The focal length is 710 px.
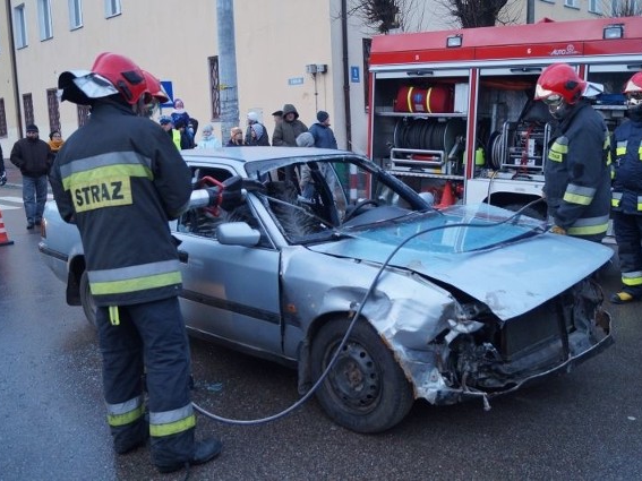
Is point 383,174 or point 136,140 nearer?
point 136,140

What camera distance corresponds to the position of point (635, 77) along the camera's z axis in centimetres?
582

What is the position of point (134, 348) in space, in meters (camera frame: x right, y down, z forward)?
(-0.94, 0.54, 3.59)

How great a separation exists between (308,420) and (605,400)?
1.73m

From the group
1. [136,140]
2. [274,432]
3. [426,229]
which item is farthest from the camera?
[426,229]

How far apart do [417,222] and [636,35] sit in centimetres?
330

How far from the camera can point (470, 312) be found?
348 cm

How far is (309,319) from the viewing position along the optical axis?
3.85 m

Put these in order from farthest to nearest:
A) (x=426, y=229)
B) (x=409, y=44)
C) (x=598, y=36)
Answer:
(x=409, y=44) → (x=598, y=36) → (x=426, y=229)

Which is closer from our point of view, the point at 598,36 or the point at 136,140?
the point at 136,140

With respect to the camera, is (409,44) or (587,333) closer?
(587,333)

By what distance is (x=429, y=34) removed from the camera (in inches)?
314

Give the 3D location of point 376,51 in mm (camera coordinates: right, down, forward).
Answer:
(662, -2255, 8445)

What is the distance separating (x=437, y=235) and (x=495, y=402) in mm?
1040

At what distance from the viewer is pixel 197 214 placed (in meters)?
4.69

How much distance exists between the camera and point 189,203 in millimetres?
3513

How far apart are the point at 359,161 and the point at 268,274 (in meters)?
1.51

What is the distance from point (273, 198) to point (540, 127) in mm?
4247

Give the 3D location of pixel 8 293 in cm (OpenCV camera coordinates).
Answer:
(-320, 55, 731)

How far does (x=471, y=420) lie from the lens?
12.8 ft

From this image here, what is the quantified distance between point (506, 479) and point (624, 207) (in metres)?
3.50

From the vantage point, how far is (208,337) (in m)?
4.60

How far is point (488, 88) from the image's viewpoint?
25.7 ft
